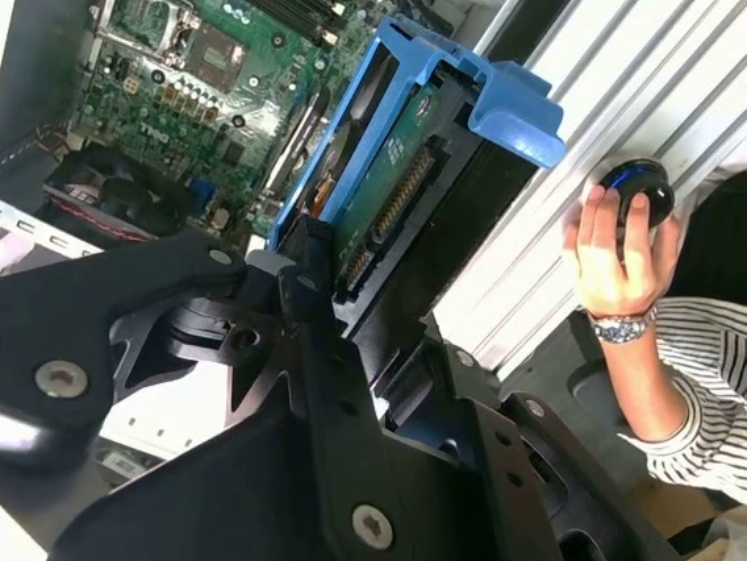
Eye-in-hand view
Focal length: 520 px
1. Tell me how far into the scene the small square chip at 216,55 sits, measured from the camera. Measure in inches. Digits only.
16.8
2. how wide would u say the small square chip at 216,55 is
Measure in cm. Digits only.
4.1
